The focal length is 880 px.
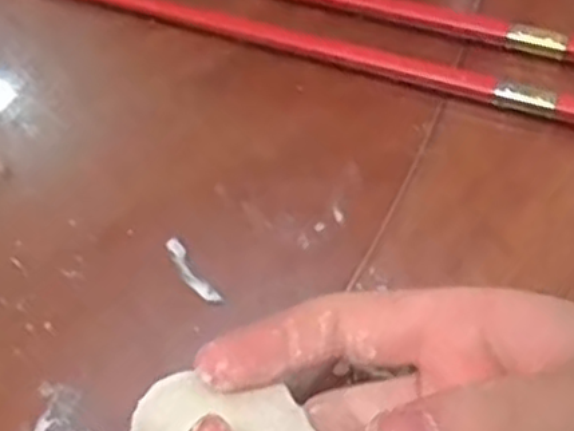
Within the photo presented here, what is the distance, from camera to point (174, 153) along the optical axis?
0.29 metres

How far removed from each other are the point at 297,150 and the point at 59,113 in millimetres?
83

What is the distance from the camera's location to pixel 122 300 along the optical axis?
0.901ft

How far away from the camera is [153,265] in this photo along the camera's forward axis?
278mm

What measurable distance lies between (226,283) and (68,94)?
0.292ft

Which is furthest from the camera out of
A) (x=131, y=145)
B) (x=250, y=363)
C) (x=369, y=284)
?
(x=131, y=145)

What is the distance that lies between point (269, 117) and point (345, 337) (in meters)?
0.10

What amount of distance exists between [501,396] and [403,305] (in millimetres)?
57

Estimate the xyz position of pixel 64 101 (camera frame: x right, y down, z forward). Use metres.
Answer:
(-0.075, -0.039, 0.304)

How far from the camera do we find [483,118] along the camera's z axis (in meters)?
0.28

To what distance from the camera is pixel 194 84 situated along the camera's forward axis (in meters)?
0.30

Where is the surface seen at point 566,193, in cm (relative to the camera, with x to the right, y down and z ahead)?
(9.0, -0.7, 27.9)

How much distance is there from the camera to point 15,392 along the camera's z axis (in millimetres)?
267

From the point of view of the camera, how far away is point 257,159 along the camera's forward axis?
28.9 centimetres

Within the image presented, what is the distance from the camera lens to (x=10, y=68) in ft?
1.02

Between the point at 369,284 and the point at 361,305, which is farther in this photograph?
the point at 369,284

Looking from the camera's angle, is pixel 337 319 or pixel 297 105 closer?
pixel 337 319

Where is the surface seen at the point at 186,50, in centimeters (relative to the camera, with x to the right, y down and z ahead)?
(-3.5, -5.7, 30.6)

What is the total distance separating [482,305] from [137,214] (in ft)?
0.40

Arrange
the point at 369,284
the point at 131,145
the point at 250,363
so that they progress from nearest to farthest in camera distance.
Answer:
the point at 250,363, the point at 369,284, the point at 131,145

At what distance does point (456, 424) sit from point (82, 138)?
0.595 feet

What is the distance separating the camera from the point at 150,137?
0.29 metres

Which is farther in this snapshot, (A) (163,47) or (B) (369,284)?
(A) (163,47)
